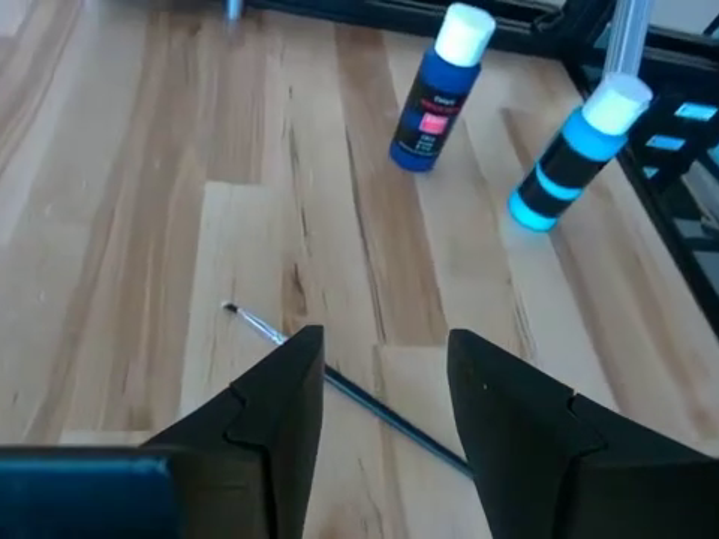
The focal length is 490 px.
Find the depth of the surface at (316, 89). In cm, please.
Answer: I'd estimate 35.6 cm.
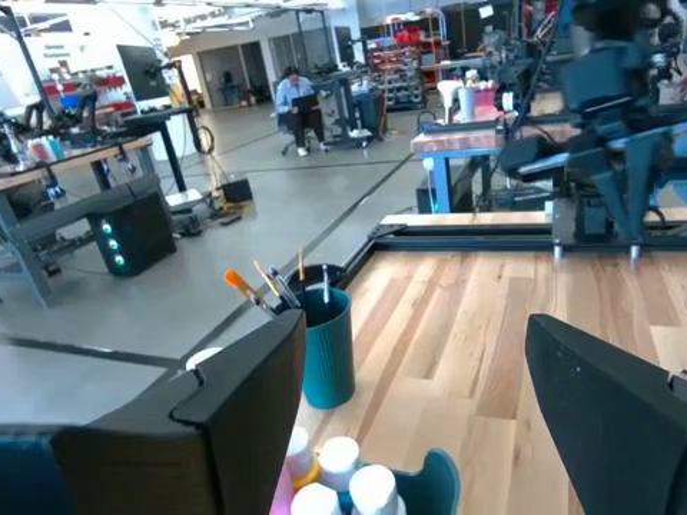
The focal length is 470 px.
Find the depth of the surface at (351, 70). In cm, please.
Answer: I'd estimate 501.5 cm.
